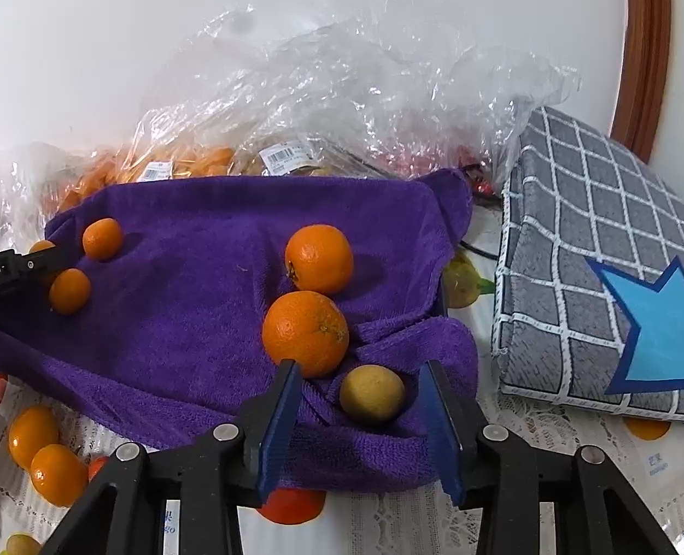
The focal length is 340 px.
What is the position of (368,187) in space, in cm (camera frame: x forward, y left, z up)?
(25.2, -2.0, 6.9)

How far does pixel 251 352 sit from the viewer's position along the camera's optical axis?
0.565ft

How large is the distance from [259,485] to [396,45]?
280mm

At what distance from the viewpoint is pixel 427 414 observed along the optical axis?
98 mm

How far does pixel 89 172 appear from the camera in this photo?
33.3 centimetres

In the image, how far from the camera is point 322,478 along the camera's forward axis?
11.1 cm

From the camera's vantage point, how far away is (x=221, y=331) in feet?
0.602

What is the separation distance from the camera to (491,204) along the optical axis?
0.300 meters

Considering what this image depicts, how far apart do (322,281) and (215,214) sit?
5.88 inches

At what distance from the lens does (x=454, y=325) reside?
0.140 m

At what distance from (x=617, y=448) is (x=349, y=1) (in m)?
0.484

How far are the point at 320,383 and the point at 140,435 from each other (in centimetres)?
9.4

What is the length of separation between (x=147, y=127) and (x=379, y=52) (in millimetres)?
298

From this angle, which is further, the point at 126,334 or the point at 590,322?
the point at 126,334

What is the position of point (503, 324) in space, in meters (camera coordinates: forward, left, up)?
(0.163, -0.085, -0.025)

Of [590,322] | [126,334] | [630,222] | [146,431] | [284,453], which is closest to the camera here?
[284,453]

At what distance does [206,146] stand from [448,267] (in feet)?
0.941

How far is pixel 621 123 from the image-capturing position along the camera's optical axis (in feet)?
1.119

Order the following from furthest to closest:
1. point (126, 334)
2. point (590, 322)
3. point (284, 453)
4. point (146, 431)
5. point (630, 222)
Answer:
point (630, 222) > point (126, 334) > point (590, 322) > point (146, 431) > point (284, 453)

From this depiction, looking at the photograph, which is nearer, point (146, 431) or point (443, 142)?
point (146, 431)

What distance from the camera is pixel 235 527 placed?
52 millimetres

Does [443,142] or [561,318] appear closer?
[561,318]

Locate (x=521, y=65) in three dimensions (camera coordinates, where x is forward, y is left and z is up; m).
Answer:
(0.228, -0.159, 0.194)
